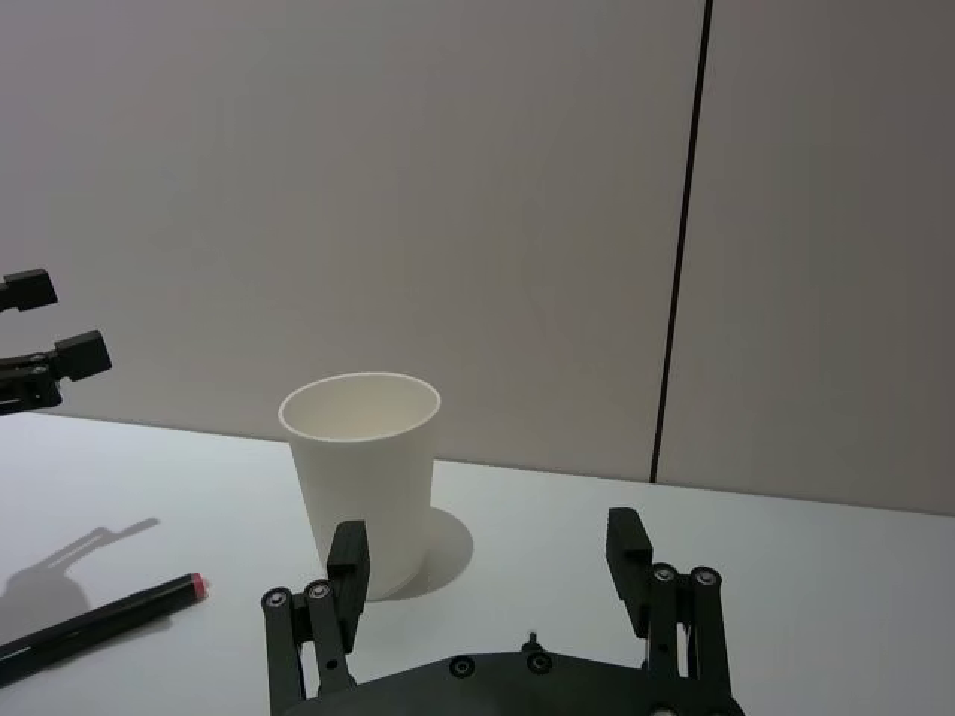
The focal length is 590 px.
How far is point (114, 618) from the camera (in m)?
0.311
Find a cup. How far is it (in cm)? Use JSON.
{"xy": [379, 446], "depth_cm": 29.5}
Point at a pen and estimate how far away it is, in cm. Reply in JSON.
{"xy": [64, 640], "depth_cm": 30.1}
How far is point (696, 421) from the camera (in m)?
0.425
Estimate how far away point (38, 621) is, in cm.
33.4
